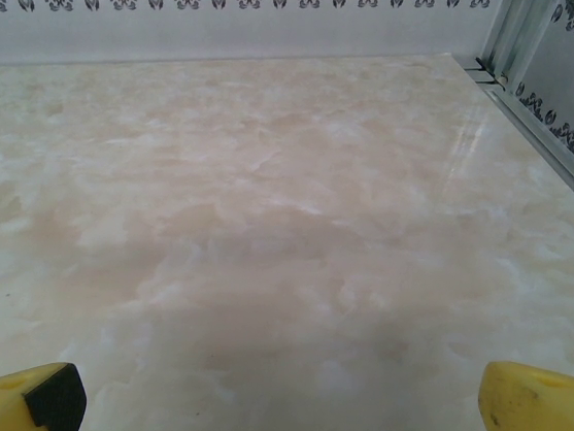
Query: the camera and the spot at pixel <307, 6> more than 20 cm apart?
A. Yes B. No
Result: A
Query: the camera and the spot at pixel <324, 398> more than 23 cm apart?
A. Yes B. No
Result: B
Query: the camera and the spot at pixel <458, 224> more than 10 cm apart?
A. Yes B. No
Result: A
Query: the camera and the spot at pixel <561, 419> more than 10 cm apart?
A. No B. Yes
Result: A
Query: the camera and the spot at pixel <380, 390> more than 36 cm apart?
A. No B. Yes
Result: A
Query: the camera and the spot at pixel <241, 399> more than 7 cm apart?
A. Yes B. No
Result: A
